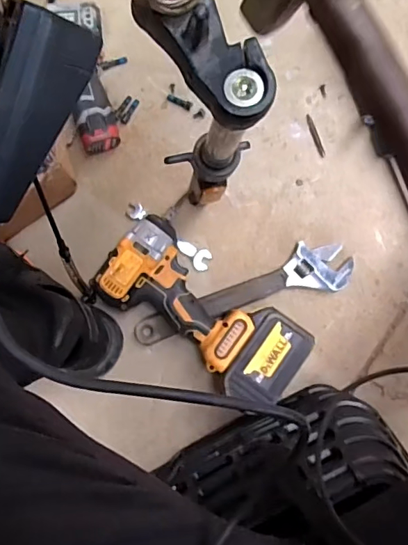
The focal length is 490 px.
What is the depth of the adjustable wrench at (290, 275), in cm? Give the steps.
Edges: (134, 327), (354, 262)
Real size parallel to the image plane ≈ 30.0 cm
Size in the image = √((354 - 134)² + (327 - 262)²) = 229 px
Distance from the camera = focal length × real size / size in the image = 490 × 30.0 / 229 = 64.2 cm
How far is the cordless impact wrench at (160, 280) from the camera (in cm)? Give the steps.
Edges: (115, 245), (290, 382)
Real size parallel to the image plane ≈ 27.4 cm
Size in the image = √((290 - 115)² + (382 - 245)²) = 222 px
Distance from the camera = focal length × real size / size in the image = 490 × 27.4 / 222 = 60.5 cm
